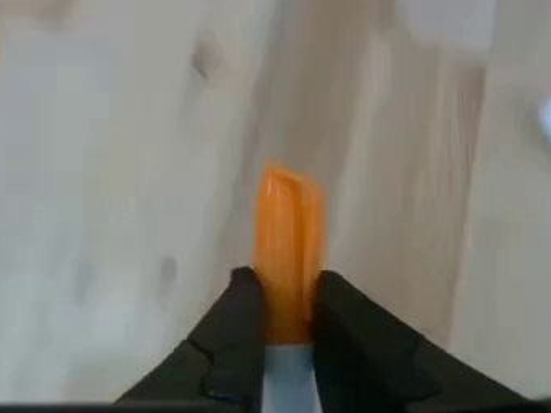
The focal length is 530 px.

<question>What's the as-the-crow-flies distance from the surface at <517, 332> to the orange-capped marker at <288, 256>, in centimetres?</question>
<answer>11.2 centimeters</answer>
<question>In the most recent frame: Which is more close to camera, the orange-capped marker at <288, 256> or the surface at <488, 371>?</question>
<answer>the orange-capped marker at <288, 256></answer>
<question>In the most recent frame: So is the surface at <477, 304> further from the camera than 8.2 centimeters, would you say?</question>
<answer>yes</answer>
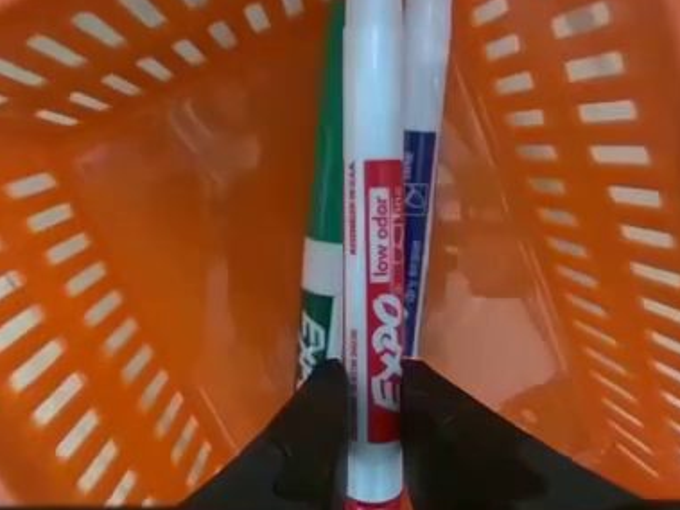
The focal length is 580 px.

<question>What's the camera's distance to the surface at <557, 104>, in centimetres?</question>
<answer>10.6 centimeters</answer>
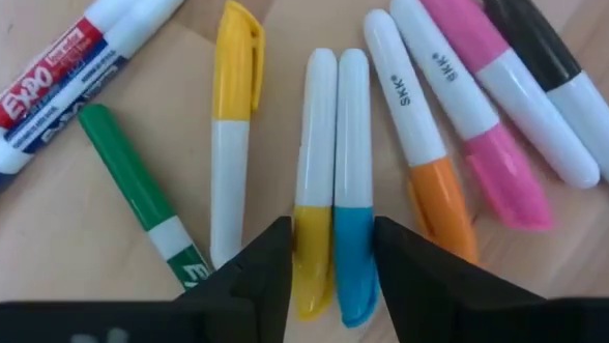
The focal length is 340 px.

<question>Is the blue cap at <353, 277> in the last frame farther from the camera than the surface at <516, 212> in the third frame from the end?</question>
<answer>no</answer>
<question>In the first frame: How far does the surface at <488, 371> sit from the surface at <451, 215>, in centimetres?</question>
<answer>5.2 centimeters</answer>
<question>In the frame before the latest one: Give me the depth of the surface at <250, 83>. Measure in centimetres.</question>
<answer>12.5 centimeters</answer>
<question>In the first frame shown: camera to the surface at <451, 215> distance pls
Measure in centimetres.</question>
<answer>18.3 centimeters</answer>
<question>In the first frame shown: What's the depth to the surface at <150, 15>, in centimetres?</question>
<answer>19.0 centimeters</answer>
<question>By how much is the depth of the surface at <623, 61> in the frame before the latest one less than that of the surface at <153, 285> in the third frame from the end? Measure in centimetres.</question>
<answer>8.4 centimeters</answer>
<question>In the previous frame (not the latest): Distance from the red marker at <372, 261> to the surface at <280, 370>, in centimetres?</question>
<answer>5.9 centimeters</answer>
